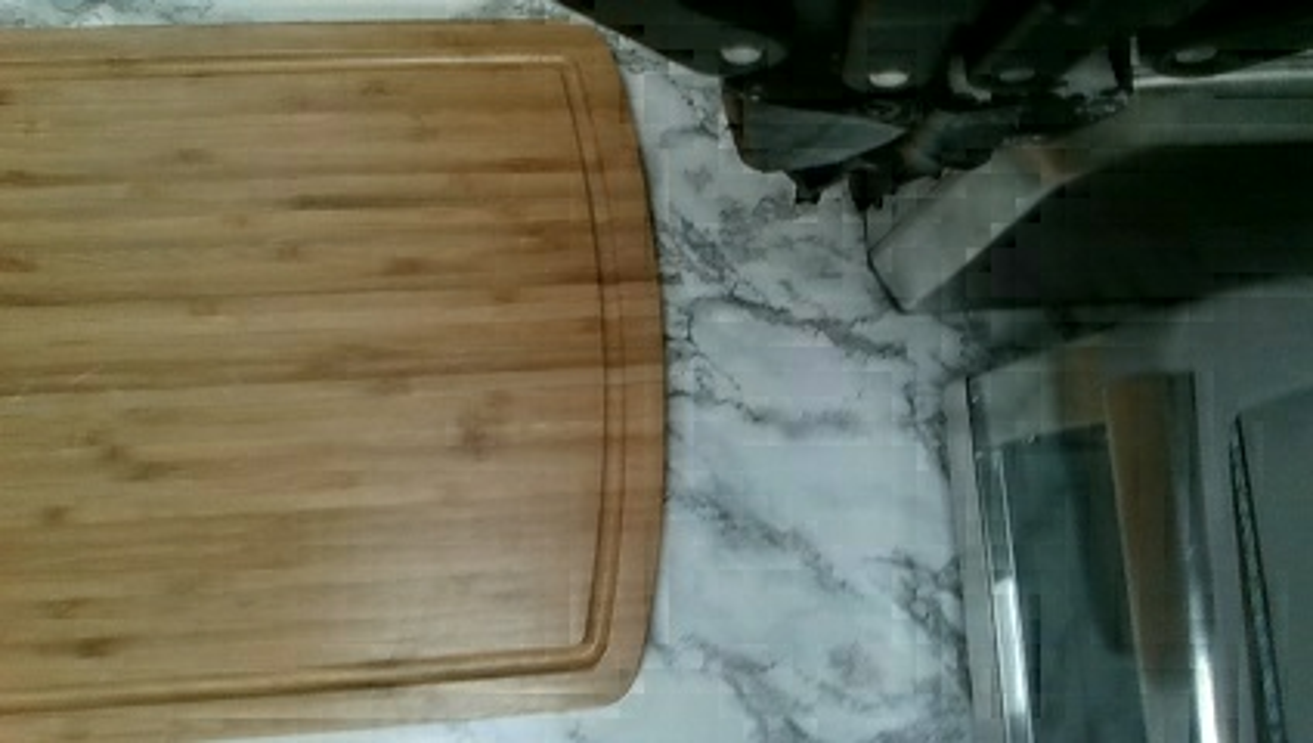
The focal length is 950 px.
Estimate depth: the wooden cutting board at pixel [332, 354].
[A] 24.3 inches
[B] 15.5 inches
[B]
